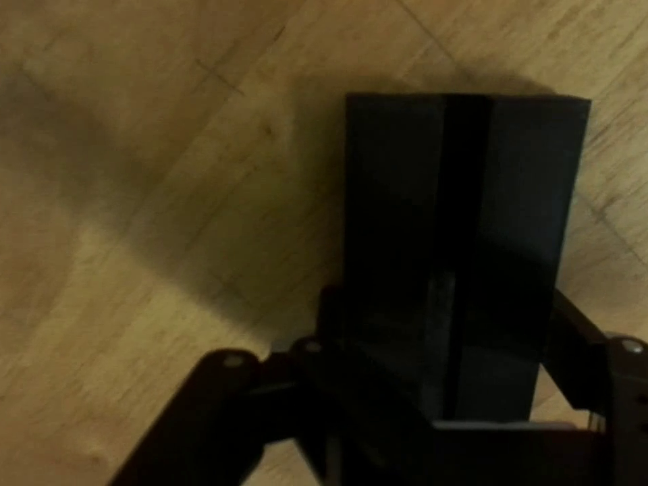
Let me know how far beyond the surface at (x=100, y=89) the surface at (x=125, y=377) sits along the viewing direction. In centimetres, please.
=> 3.7cm
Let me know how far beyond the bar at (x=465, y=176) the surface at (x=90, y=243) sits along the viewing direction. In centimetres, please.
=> 2.4cm
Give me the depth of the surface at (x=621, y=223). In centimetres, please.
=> 15.4cm
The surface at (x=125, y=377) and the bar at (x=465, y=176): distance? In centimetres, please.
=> 13.3cm
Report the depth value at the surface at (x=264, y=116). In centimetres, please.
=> 14.3cm
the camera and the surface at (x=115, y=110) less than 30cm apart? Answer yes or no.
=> Yes
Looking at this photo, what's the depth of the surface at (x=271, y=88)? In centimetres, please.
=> 14.0cm
